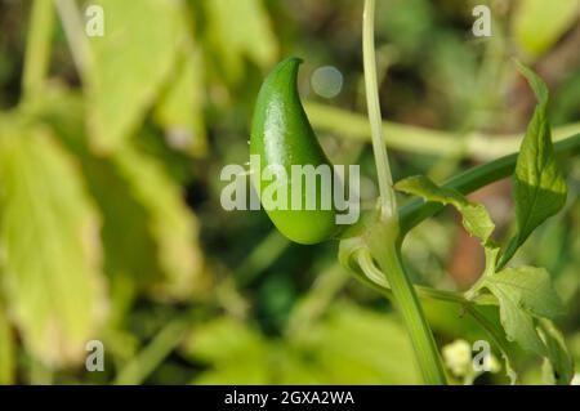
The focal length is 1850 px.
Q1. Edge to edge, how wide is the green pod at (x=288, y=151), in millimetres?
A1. 14 millimetres

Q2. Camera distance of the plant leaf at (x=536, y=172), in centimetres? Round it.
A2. 36 centimetres

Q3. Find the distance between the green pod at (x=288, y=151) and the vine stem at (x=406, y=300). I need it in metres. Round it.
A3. 0.04 metres

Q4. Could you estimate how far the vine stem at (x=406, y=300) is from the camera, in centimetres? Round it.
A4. 35 centimetres

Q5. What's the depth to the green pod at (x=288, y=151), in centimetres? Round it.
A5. 34 centimetres

